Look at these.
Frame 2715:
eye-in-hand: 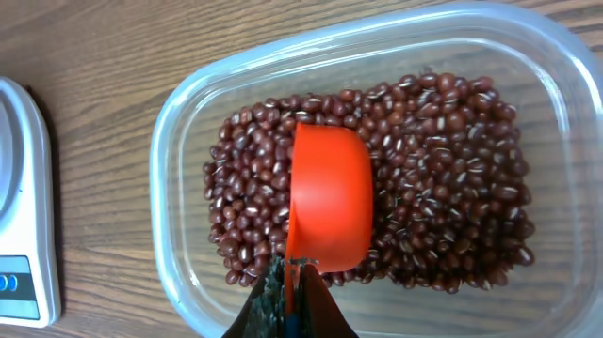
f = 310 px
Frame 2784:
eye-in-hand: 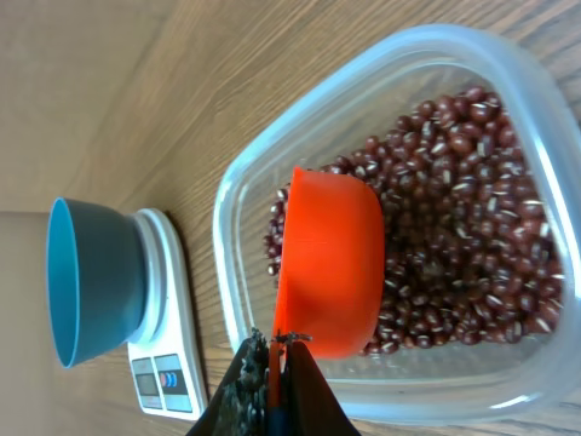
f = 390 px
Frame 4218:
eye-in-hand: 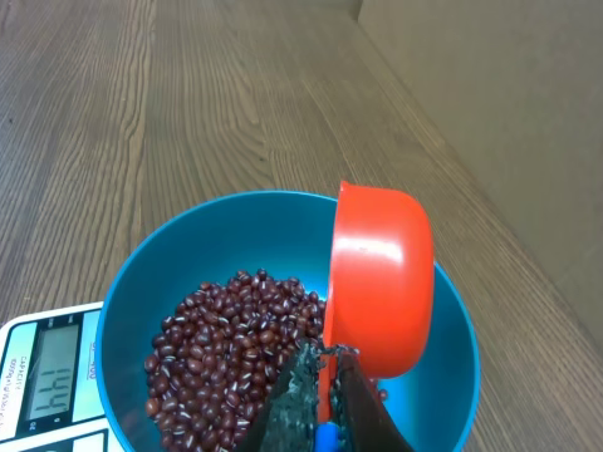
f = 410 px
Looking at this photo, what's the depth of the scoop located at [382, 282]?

0.119 m

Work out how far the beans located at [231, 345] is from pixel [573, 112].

0.357 m

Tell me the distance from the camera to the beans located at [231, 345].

0.217 m

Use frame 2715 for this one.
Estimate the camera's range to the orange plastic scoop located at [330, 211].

0.113 m

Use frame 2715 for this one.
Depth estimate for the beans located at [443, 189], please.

0.128 m

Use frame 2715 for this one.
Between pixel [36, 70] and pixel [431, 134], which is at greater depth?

pixel [36, 70]

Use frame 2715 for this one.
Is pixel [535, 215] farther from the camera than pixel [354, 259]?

yes

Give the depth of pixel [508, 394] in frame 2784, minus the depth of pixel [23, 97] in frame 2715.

-0.160 m

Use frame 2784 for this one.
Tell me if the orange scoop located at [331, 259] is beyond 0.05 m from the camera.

yes

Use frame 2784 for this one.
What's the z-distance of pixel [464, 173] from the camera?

0.143 m

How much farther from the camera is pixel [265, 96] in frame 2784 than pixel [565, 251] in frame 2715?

0.158 m

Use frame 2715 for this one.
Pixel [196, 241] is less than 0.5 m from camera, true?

yes

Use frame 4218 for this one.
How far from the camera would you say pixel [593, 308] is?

0.338 m

